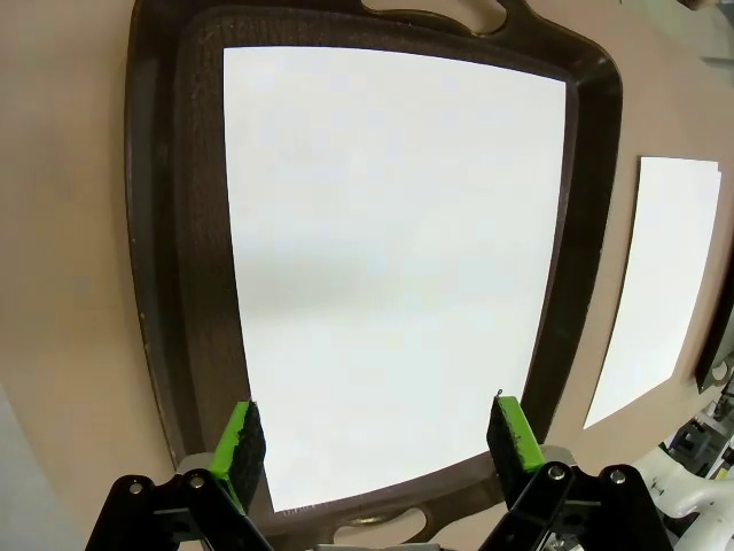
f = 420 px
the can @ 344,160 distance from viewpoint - Not visible.
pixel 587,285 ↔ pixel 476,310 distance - 0.09 metres.
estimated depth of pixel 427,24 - 0.19 metres.
